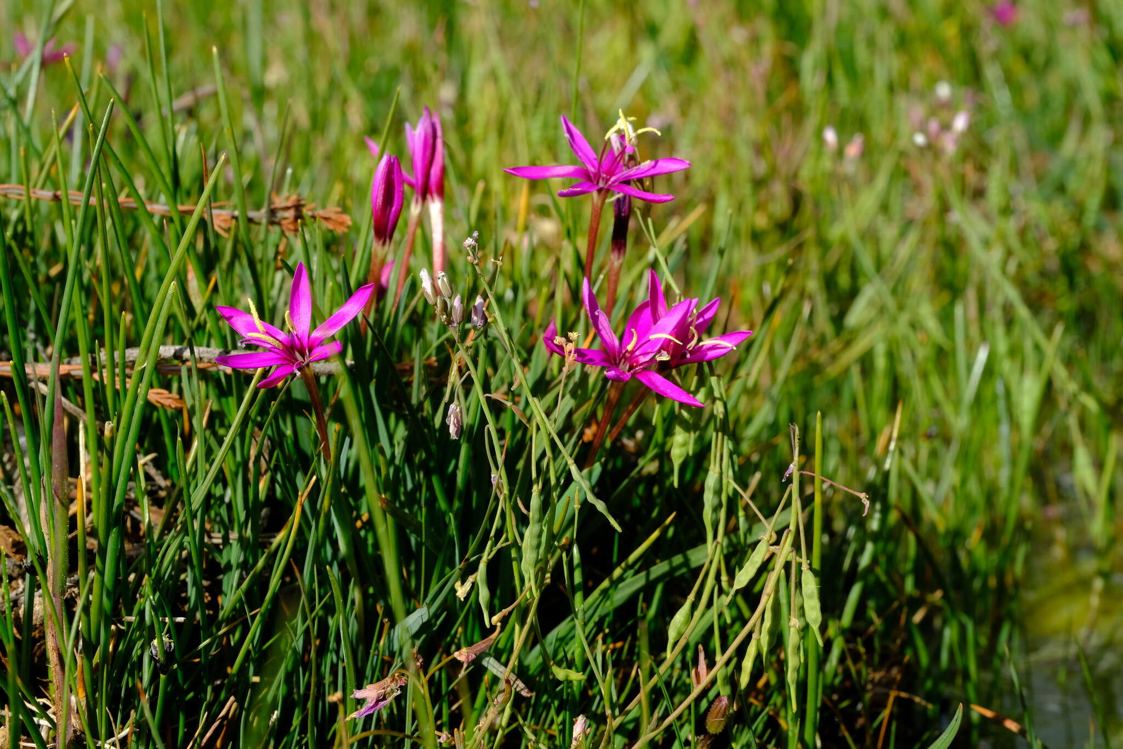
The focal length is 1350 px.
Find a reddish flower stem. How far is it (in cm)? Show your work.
Position in the image: (408, 248)
Opposite edges: (396, 305), (417, 201)
Size in pixels = sqrt((417 - 396)^2 + (305 - 201)^2) = 106 px
Actual size: about 2.6 cm
Depth = focal length * actual size / size in pixels = 1350 * 2.6 / 106 = 33.1 cm
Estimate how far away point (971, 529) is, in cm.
43.5
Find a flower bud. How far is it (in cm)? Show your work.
Position in the image: (386, 198)
Opposite edges: (383, 244), (389, 154)
Size in pixels = sqrt((389 - 383)^2 + (244 - 154)^2) = 90 px
Actual size: about 2.1 cm
Depth = focal length * actual size / size in pixels = 1350 * 2.1 / 90 = 31.5 cm
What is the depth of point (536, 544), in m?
0.27
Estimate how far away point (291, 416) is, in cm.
31.7
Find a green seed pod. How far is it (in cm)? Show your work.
Position in the image: (532, 537)
Opposite edges: (527, 584), (538, 486)
Size in pixels = sqrt((538 - 527)^2 + (584 - 486)^2) = 99 px
Actual size: about 1.9 cm
Depth = focal length * actual size / size in pixels = 1350 * 1.9 / 99 = 25.9 cm
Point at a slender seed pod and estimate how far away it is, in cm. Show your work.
Position in the image: (811, 602)
Opposite edges: (804, 564), (820, 647)
Size in pixels = sqrt((820 - 804)^2 + (647 - 564)^2) = 85 px
Actual size: about 1.7 cm
Depth = focal length * actual size / size in pixels = 1350 * 1.7 / 85 = 27.0 cm
